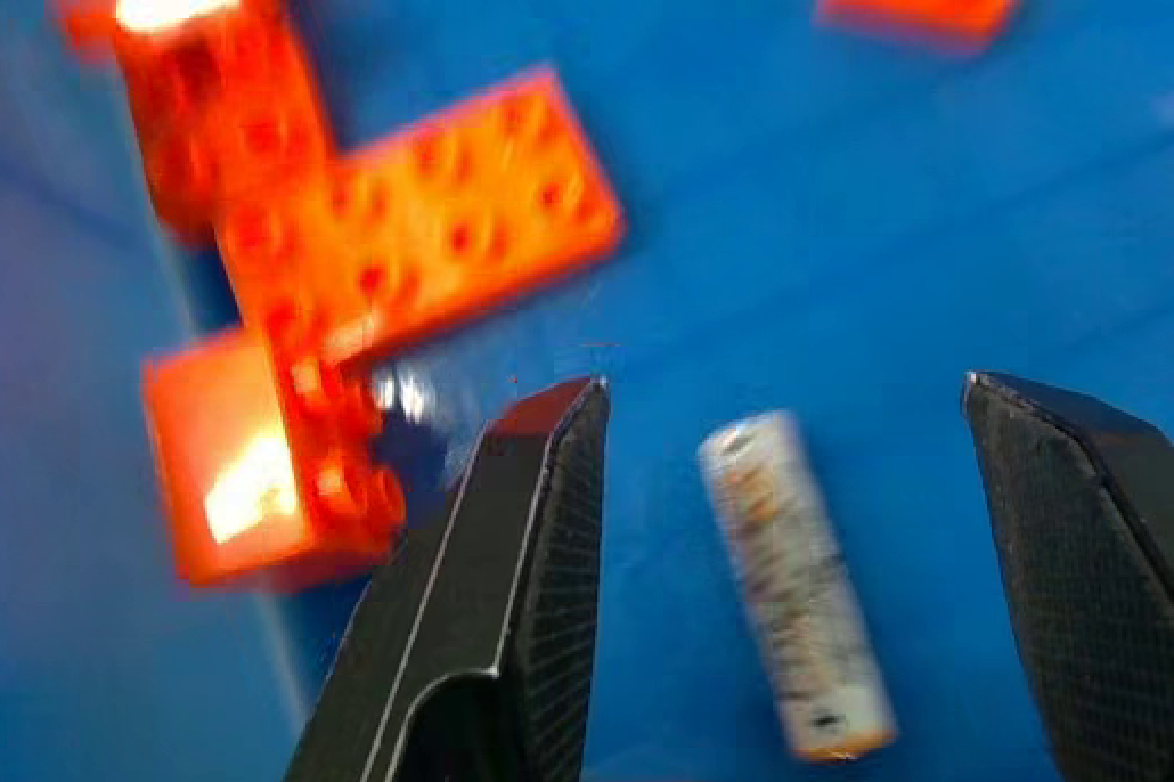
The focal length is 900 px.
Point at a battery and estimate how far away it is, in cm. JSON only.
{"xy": [767, 500], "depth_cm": 12.8}
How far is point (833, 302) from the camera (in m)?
0.149
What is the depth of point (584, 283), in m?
0.150
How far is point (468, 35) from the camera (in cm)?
16.5
